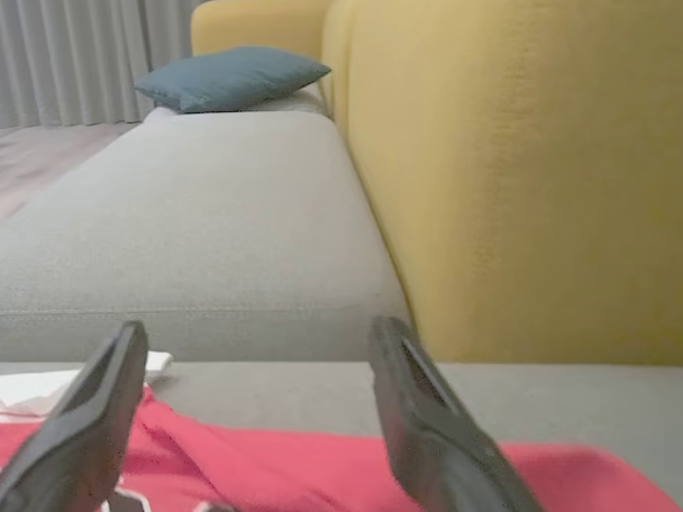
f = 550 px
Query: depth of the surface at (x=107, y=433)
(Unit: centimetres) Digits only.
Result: 8.2
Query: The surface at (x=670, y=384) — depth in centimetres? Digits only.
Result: 40.1
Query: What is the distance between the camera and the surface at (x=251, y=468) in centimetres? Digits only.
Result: 21.9
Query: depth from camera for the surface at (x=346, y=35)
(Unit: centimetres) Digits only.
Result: 153.3
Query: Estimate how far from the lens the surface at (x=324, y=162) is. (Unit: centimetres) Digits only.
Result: 101.7
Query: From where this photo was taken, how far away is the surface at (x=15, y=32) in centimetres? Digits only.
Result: 330.3
